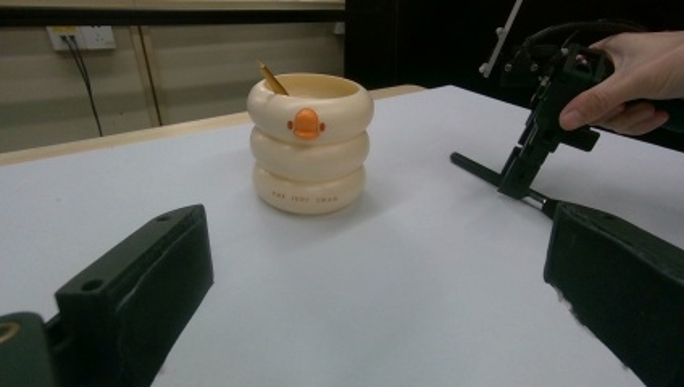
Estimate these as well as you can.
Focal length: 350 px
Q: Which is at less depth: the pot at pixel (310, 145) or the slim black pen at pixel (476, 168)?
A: The pot, it seems.
